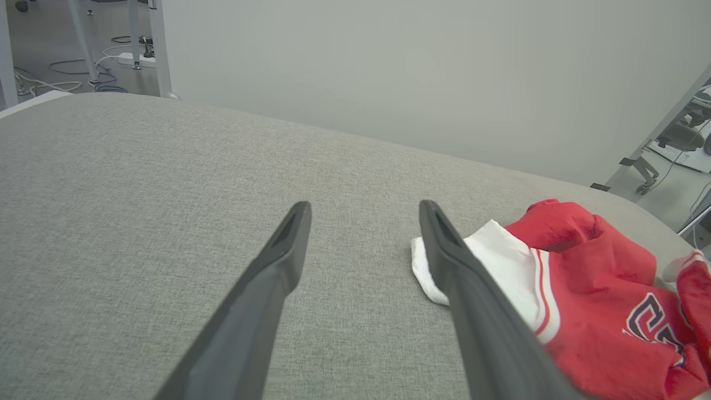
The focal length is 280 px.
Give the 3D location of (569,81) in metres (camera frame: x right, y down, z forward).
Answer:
(0.474, -0.263, 0.591)

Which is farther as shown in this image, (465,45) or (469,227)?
(465,45)

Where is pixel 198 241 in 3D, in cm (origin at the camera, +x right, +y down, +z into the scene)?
(-12.0, 3.2, 21.0)

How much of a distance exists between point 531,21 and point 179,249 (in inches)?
27.42

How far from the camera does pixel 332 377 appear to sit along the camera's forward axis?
0.548 ft

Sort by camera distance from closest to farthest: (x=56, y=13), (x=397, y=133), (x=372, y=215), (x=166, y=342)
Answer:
(x=166, y=342) < (x=372, y=215) < (x=397, y=133) < (x=56, y=13)

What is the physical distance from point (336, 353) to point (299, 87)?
58.1 cm

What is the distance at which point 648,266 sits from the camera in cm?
26.0

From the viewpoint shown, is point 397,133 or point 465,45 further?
point 397,133

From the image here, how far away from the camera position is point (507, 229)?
0.949 ft

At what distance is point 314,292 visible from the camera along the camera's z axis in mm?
203

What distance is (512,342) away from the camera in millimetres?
57

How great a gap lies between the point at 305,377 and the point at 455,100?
0.626m

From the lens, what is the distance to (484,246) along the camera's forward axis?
0.888 ft

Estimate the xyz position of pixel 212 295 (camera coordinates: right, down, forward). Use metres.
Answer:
(-0.095, 0.064, 0.183)

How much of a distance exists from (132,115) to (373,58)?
447mm

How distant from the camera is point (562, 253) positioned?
261 mm

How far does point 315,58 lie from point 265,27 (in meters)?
0.114

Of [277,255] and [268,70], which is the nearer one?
[277,255]

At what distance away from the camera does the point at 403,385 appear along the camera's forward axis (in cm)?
17.3

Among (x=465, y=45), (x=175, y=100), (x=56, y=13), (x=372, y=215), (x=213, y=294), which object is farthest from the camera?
(x=56, y=13)

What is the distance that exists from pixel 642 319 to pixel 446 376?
20.5cm

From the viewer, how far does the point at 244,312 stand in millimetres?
64
